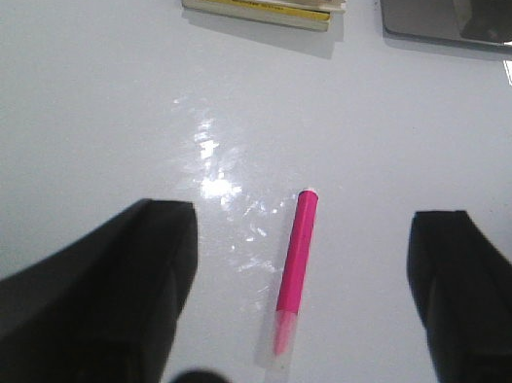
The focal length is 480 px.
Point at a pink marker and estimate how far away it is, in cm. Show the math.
Pixel: (288, 300)
Edges: (278, 360), (308, 188)
Size in the image = sqrt((308 - 278)**2 + (360 - 188)**2) = 175 px
True size ~ 12.1 cm
Depth = focal length * true size / size in the image = 480 * 12.1 / 175 = 33.2 cm
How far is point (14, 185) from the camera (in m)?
0.356
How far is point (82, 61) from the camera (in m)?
0.435
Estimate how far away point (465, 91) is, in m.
0.487
